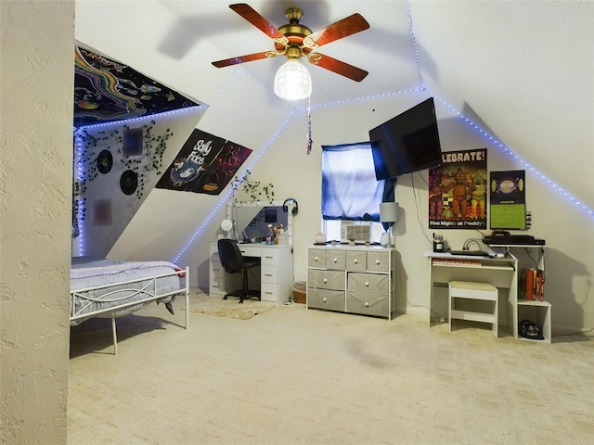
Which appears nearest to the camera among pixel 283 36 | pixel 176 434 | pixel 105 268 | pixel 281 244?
pixel 176 434

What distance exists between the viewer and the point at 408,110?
352 cm

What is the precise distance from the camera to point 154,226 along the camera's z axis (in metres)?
4.75

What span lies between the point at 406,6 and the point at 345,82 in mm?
1525

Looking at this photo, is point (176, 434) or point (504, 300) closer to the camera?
point (176, 434)

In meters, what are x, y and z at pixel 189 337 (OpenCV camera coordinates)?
(-1.04, 1.12, 3.25)

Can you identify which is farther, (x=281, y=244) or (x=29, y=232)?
(x=281, y=244)

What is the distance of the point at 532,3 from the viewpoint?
1.63m

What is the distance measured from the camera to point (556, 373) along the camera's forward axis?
2537 millimetres

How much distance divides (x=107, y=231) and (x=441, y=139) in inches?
178

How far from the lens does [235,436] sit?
5.85 feet

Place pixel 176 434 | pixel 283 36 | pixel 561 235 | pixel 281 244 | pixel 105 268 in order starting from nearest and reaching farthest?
1. pixel 176 434
2. pixel 283 36
3. pixel 105 268
4. pixel 561 235
5. pixel 281 244

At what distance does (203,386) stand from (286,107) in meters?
3.69

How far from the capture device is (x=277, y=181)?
199 inches

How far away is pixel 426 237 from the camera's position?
411cm

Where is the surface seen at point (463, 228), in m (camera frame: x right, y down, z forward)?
(1.94, 0.07, 3.91)

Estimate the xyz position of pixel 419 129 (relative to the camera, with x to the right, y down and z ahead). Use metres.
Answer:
(1.25, -0.95, 3.42)

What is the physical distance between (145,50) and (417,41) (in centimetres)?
226

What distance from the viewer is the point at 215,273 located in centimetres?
507

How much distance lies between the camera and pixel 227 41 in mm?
2992

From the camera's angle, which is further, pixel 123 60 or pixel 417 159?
pixel 417 159

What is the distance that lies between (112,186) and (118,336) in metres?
2.10

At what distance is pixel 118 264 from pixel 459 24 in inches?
138
